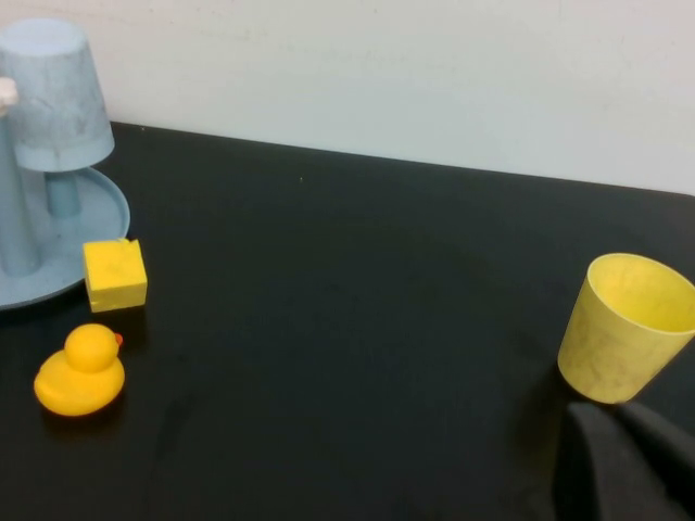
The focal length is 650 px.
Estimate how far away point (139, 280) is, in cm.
37.7
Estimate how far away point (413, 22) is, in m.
0.51
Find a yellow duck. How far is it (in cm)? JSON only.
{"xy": [80, 379], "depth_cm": 32.8}
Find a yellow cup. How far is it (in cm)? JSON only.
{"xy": [621, 360], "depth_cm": 38.2}
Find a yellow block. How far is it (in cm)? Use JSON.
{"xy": [114, 266], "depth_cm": 37.8}
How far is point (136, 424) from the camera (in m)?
0.34
